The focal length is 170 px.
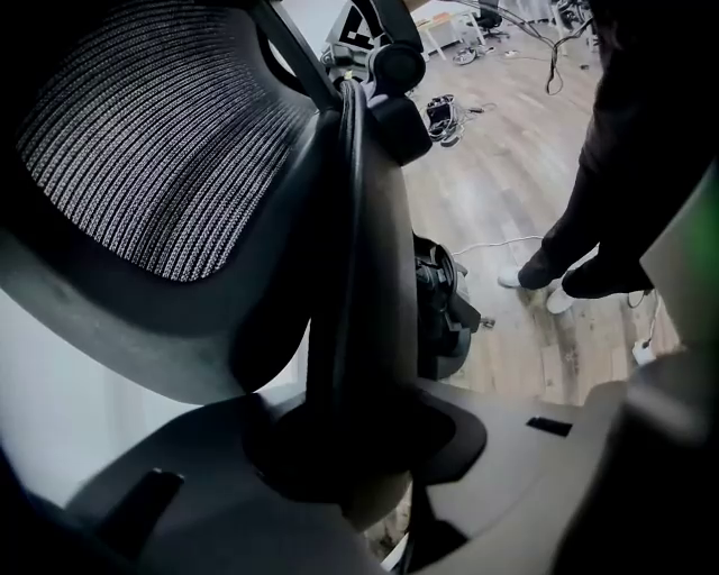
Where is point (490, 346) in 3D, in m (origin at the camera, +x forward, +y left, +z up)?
(0.763, -0.705, -0.318)

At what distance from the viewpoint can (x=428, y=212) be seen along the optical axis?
3.895ft

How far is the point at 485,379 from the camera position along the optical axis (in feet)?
2.40

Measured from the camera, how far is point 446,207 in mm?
1098

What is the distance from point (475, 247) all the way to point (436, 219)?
36.6 centimetres

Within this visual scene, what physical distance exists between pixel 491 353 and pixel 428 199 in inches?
45.95

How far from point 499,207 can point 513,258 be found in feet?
1.20

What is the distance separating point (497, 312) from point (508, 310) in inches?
2.47

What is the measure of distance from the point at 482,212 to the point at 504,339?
798 mm

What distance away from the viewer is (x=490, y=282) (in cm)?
83.5

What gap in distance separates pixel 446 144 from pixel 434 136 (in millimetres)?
174

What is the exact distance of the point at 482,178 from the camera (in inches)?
36.97

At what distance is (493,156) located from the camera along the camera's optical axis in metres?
0.89

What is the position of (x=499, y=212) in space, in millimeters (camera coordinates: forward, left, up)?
(846, -880, 478)

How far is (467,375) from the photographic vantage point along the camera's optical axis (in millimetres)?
802

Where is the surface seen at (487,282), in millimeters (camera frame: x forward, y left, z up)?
(847, -730, 32)

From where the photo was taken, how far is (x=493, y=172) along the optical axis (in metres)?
0.89

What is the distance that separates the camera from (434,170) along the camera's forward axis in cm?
121.6
